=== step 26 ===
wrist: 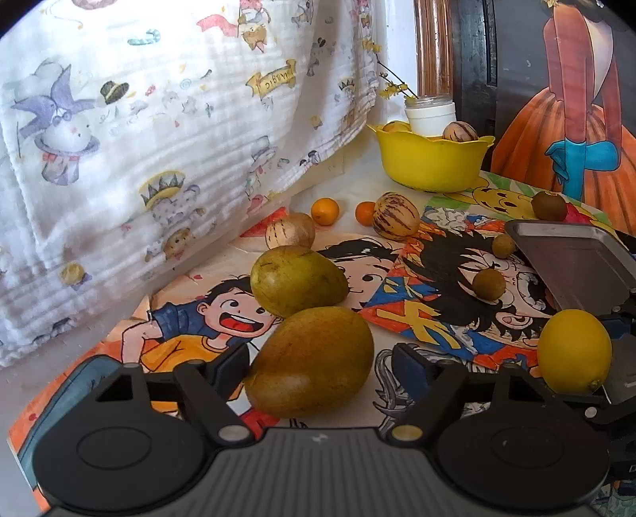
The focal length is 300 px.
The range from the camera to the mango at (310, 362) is 12.7 cm.
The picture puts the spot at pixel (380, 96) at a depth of 44.2 cm.
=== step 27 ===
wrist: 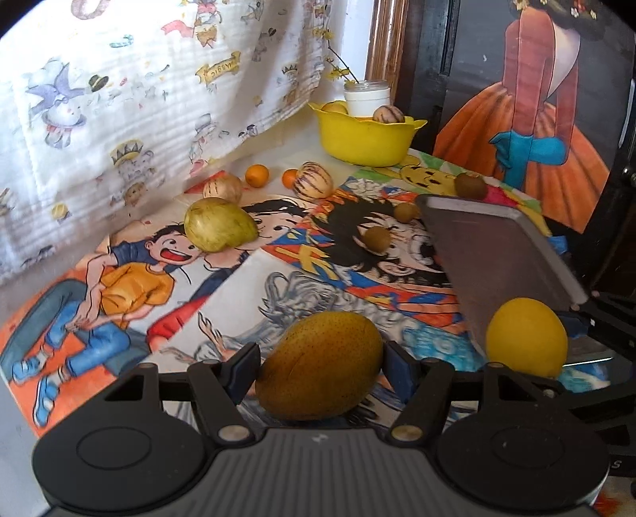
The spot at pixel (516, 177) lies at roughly 71.7 cm from the camera.
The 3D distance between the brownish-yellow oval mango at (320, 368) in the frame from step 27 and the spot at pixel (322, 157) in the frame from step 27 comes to 48.3 cm.
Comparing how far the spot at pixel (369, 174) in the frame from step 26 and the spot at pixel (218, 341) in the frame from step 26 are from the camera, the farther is the spot at pixel (369, 174) in the frame from step 26.
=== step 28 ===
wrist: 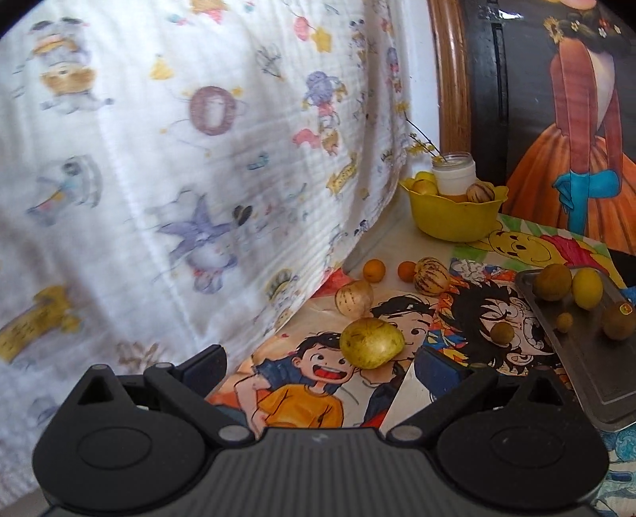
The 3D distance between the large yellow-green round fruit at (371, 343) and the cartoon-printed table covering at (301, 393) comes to 8.4 cm.
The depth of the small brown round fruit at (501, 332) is 28.8 cm.
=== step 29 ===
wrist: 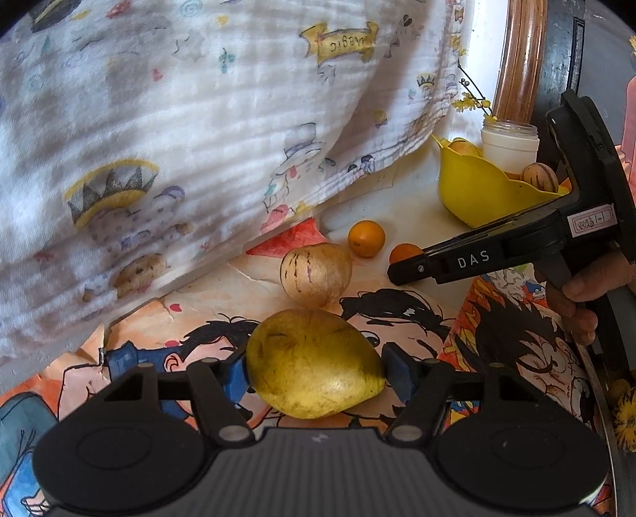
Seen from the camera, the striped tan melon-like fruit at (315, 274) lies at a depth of 18.3 cm.
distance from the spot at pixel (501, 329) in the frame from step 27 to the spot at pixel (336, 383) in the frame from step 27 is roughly 10.0 cm
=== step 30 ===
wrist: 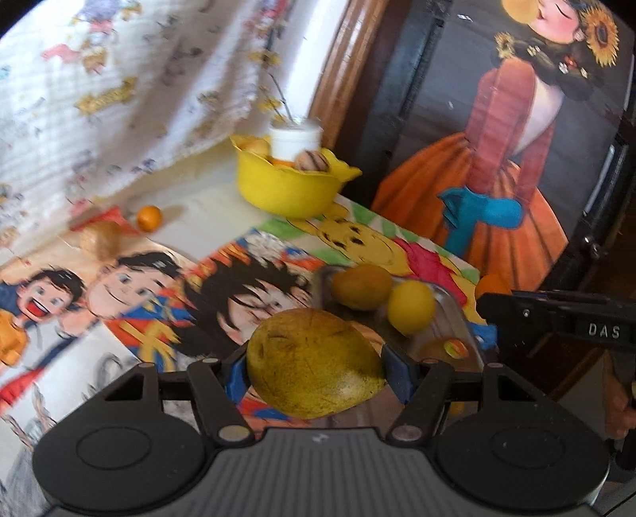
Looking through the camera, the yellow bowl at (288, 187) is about 41.0 cm away.
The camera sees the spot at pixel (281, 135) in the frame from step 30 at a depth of 40.1 cm.
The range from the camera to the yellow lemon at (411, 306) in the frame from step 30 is 30.0 cm.
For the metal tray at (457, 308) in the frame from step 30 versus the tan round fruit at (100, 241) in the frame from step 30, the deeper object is the metal tray.
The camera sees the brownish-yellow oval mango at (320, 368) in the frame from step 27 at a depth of 12.5 cm.
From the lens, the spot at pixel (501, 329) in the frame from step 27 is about 14.5 cm away.
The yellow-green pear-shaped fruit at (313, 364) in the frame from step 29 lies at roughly 10.6 cm from the camera.
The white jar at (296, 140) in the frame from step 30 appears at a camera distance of 40.1 cm.
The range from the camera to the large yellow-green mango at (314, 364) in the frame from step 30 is 10.5 cm.
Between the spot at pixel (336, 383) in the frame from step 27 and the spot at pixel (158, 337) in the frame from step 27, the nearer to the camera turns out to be the spot at pixel (336, 383) in the frame from step 27.
